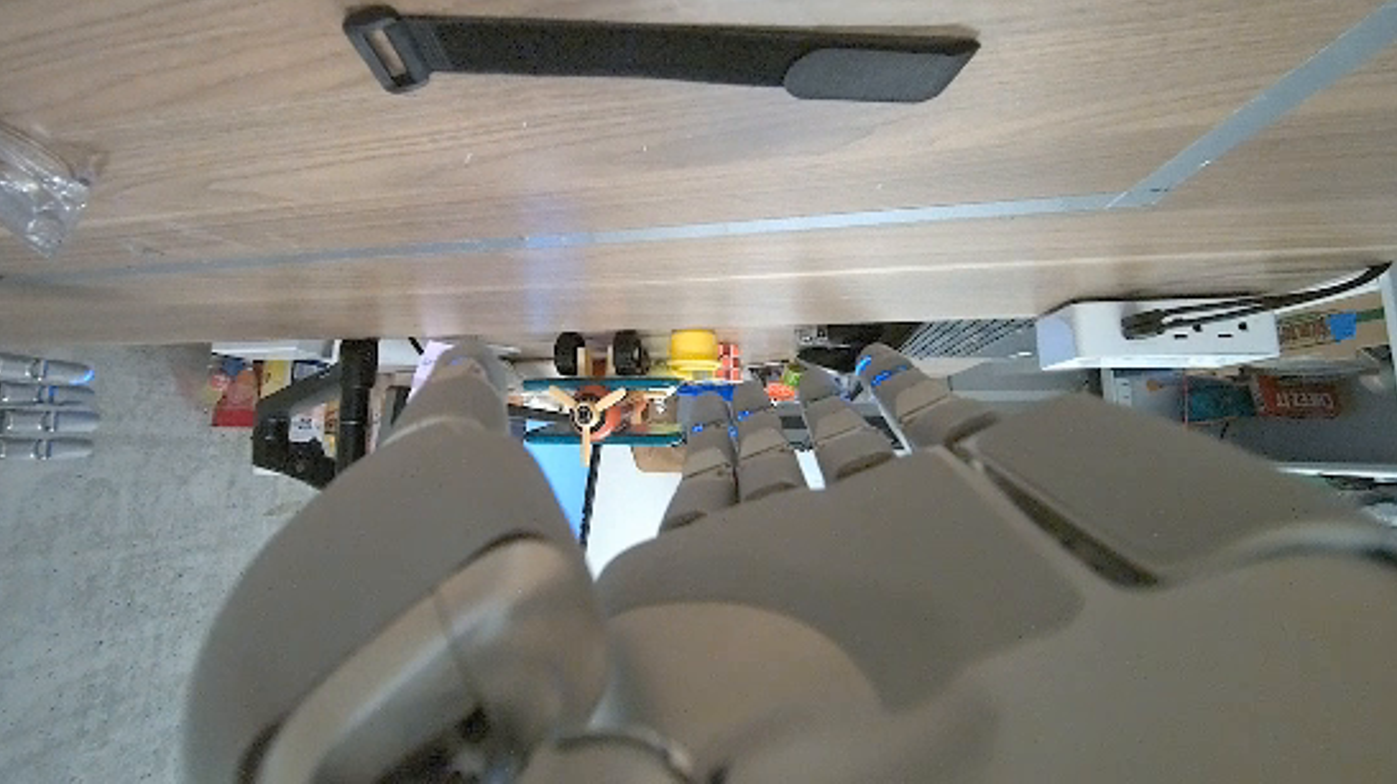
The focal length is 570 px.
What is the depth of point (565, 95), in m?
0.214
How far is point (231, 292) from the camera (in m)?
0.493
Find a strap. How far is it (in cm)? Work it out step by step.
Position in the image: (826, 65)
Edge pixels: (357, 47), (954, 78)
Size in the image = √((954 - 357)² + (78 - 47)²) = 598 px
Physical size ≈ 19.9 cm
Depth = focal length × physical size / size in the image = 570 × 19.9 / 598 = 19.0 cm
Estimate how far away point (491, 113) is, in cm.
22.6
